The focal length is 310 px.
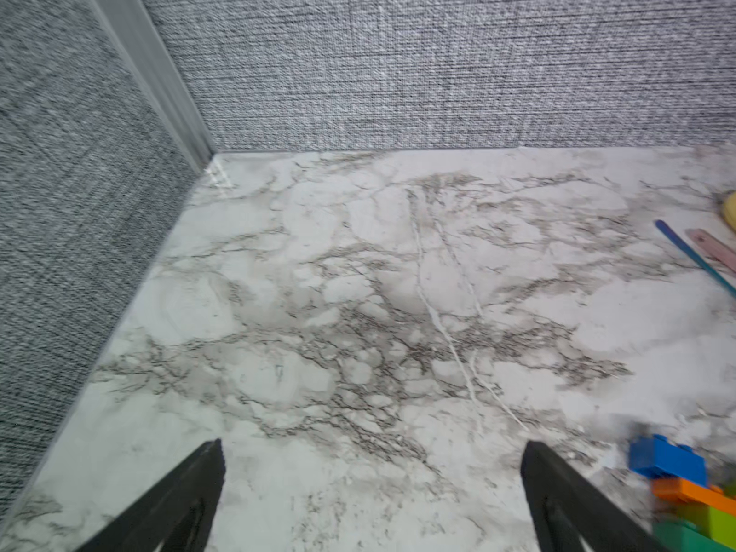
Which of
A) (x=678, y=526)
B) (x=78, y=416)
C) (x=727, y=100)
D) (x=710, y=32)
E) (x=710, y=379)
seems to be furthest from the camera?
(x=727, y=100)

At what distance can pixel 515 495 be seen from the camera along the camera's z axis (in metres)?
0.081

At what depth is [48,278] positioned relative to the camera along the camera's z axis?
0.327 meters

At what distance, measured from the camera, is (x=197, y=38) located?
1.361ft

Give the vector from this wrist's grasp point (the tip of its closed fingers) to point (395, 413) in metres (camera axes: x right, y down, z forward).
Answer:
(0.026, 0.065, 0.184)

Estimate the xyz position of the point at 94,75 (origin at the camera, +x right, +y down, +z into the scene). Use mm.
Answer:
(-333, -229, 380)

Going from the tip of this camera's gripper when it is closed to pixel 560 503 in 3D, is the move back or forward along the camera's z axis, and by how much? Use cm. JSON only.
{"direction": "back", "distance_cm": 2.6}

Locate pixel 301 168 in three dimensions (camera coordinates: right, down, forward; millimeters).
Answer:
(-101, -154, 476)

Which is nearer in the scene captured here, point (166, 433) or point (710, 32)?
point (166, 433)

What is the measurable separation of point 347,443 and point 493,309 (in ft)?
0.625

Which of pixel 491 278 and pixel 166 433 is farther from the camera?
pixel 491 278

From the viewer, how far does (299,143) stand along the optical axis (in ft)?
1.658

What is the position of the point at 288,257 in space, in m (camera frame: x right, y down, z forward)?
(-0.098, -0.021, 0.383)

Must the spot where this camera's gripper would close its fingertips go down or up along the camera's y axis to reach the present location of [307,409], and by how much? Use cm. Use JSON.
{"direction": "down", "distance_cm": 6.5}

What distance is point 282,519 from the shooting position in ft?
0.799

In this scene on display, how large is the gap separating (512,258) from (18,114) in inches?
21.04

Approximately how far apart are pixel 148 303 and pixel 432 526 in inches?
14.58

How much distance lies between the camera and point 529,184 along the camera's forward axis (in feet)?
1.360

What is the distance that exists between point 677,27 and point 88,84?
68.8 cm

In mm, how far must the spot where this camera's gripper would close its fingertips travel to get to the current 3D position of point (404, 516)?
192

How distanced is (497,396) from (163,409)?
0.317 meters

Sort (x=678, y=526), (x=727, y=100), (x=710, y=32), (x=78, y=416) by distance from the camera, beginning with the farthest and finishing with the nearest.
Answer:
(x=727, y=100) > (x=710, y=32) > (x=78, y=416) > (x=678, y=526)

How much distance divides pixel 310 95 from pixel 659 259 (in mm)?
474

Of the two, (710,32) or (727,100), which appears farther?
(727,100)

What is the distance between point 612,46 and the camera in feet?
1.222

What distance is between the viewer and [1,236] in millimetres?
296

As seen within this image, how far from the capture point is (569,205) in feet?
1.281
